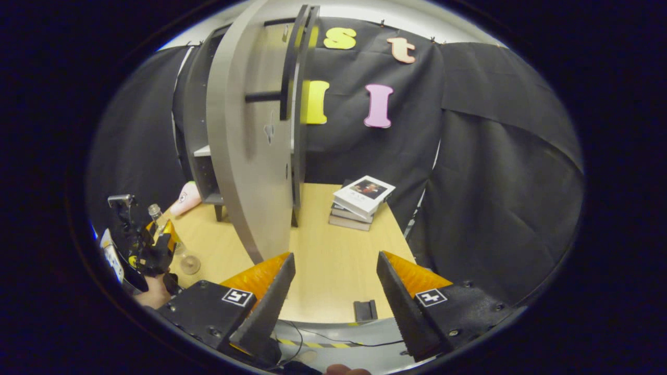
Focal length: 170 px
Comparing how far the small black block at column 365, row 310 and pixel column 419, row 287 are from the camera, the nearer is pixel column 419, row 287.
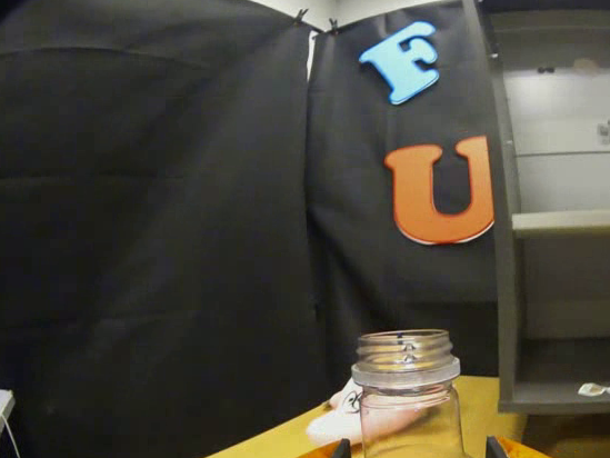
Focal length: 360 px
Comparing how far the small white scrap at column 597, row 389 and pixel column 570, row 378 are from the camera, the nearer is the small white scrap at column 597, row 389.
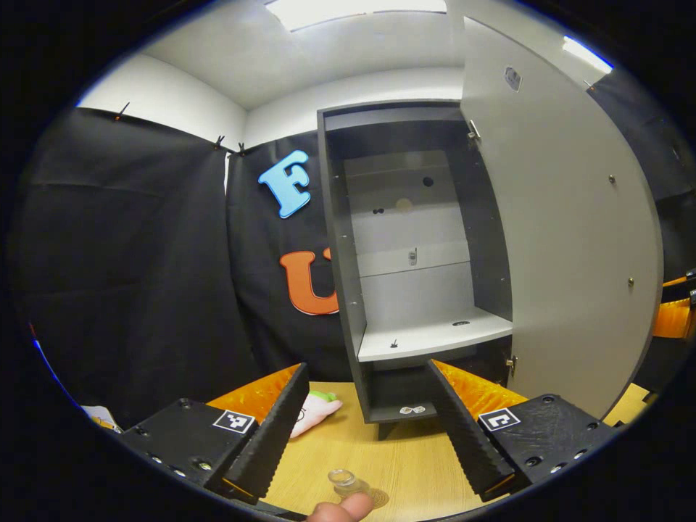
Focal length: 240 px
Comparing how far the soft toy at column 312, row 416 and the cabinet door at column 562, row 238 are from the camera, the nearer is the cabinet door.
